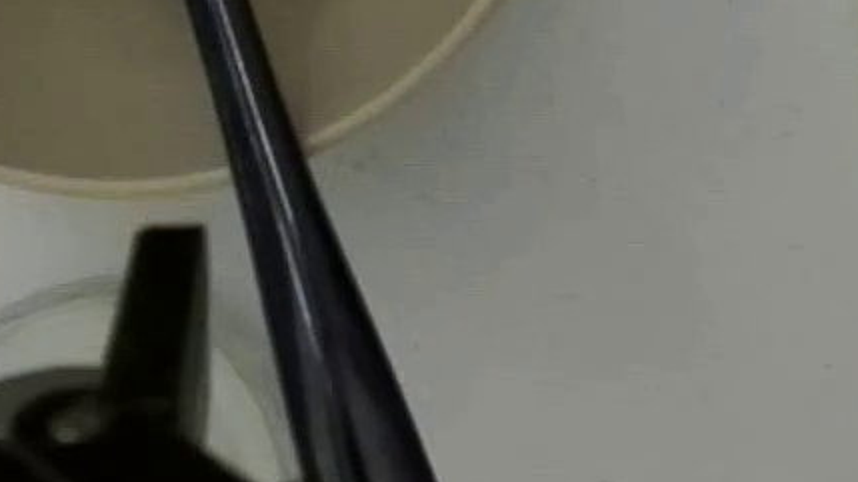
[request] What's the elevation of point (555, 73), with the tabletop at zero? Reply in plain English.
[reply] It's 0.000 m up.
